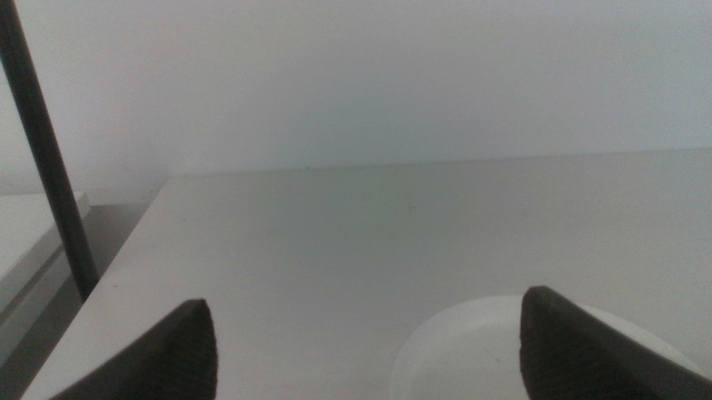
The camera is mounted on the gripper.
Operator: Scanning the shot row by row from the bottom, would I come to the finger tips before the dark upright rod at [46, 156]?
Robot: yes
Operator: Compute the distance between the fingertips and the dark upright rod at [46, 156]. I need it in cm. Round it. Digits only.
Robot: 37
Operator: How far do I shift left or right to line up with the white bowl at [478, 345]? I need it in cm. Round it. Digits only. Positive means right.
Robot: 8
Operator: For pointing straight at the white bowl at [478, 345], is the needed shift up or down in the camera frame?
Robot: down
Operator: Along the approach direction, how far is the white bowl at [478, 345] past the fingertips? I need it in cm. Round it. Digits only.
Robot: 18
